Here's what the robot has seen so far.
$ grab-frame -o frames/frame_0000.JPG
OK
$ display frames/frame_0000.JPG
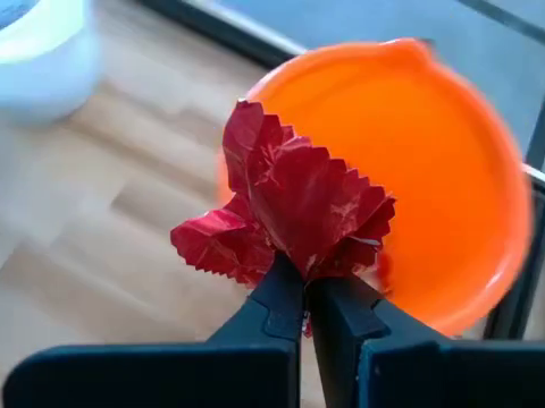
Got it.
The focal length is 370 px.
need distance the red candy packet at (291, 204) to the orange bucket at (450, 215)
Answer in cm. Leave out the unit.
19.1

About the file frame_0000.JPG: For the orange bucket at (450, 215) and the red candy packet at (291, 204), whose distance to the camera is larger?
orange bucket

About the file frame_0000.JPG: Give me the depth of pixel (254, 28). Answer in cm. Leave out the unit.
35.9

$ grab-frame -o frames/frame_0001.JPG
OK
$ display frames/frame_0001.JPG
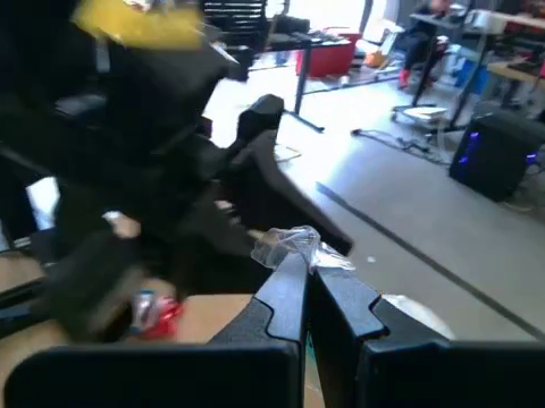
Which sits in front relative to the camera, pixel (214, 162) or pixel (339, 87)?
pixel (214, 162)

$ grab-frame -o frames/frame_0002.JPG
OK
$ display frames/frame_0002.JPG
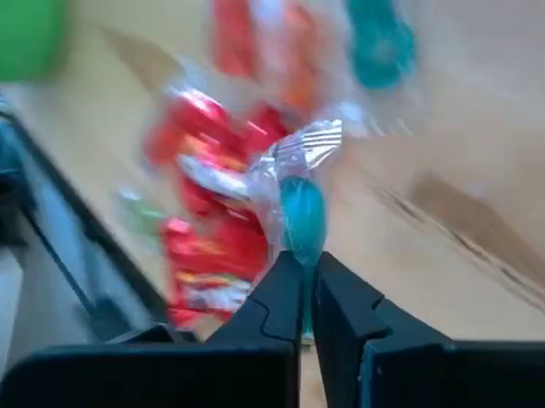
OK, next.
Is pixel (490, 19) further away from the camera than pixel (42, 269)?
Nope.

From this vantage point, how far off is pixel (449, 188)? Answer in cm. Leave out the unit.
12.8

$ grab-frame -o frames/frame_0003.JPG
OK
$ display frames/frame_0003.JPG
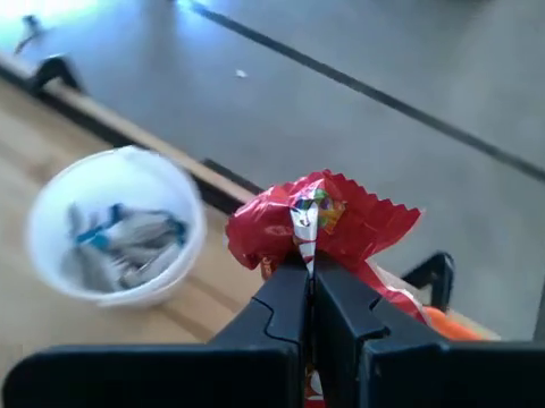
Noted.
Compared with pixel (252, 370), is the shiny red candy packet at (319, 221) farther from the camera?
Yep.

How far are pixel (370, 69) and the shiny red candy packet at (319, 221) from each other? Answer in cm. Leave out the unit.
204.6

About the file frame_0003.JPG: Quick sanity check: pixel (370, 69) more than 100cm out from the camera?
Yep.

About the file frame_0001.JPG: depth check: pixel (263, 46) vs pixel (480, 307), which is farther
pixel (263, 46)

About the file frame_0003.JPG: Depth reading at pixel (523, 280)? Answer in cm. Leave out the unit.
142.5

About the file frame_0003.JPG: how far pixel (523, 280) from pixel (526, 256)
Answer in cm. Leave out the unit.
11.4

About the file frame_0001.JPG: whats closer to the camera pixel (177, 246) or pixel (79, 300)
pixel (79, 300)

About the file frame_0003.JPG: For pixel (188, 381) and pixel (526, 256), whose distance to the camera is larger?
pixel (526, 256)

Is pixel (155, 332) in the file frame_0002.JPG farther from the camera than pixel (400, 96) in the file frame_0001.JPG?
Nope.

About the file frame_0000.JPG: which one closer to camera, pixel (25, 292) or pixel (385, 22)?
pixel (25, 292)

